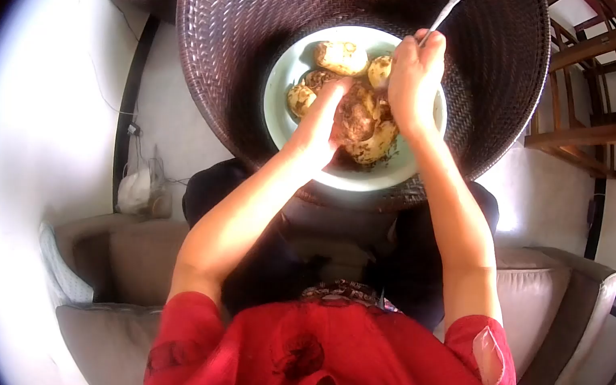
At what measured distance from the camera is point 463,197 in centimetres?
26.0

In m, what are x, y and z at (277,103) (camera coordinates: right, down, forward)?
(-0.050, -0.140, 0.370)

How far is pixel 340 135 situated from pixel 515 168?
967 mm

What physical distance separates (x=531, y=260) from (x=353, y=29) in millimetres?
814

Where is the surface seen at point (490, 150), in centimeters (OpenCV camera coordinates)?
(34.5, -8.7, 37.4)

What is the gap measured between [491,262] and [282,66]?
0.432 metres

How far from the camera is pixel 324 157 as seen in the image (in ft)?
1.061

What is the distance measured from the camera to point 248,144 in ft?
1.394

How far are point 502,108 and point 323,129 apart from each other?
0.375 metres

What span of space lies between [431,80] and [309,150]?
16.6 centimetres

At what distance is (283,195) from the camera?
0.318 metres

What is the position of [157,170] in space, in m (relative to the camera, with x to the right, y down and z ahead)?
(-0.609, -0.095, 0.858)

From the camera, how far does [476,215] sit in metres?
0.265

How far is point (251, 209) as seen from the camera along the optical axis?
0.299 m

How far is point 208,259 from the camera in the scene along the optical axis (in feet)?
0.951

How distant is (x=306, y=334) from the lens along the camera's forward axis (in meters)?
0.260

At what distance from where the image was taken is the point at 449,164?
0.261 meters
